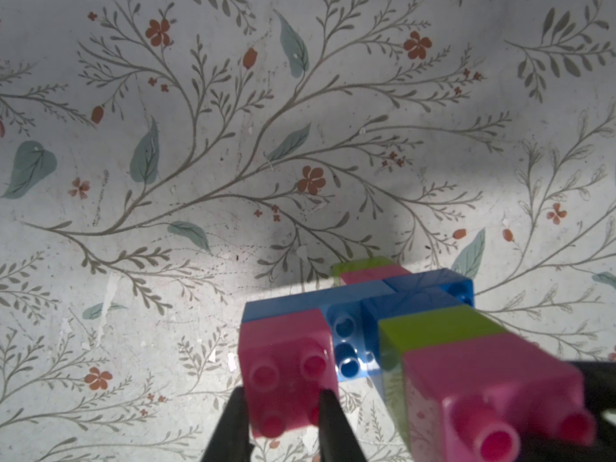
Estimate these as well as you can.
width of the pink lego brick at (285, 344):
3 centimeters
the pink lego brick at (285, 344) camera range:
10 centimeters
